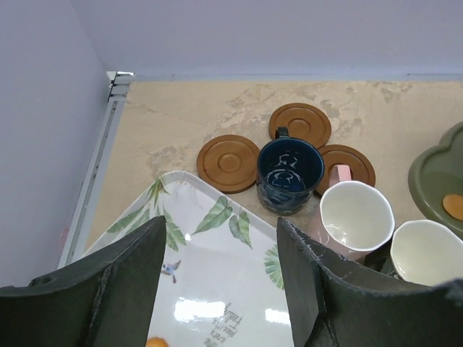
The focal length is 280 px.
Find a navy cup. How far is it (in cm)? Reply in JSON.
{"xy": [290, 163], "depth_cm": 42.1}
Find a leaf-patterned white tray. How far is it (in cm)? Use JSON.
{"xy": [221, 296], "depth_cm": 37.0}
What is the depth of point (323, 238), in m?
0.320
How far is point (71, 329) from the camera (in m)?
0.062
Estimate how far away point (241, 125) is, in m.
0.517
